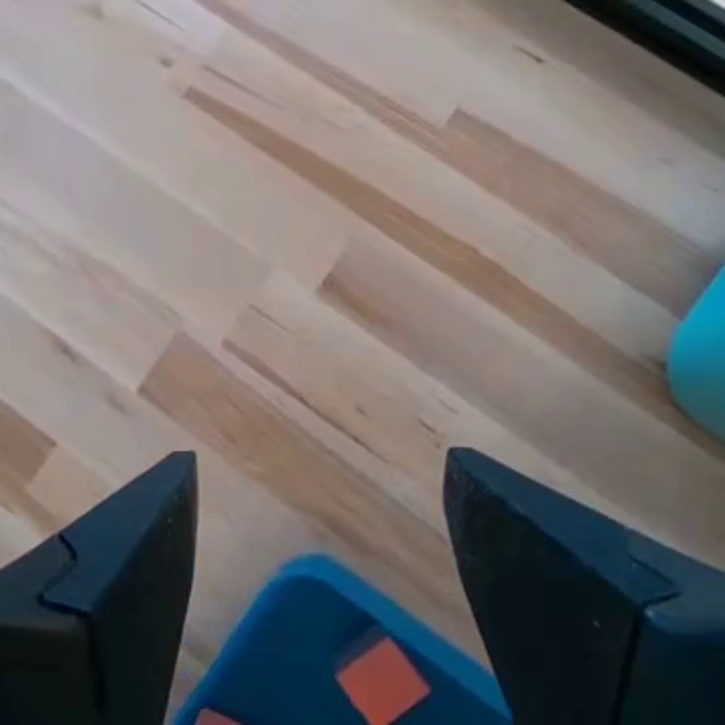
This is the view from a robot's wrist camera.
Q: Does the TCP fall short of the teal bin @ 709,347 after 8.6 cm along its heading? Return a boolean.
A: True
Q: L/R offset to the teal bin @ 709,347 from the tips?
A: 15.7 cm right.
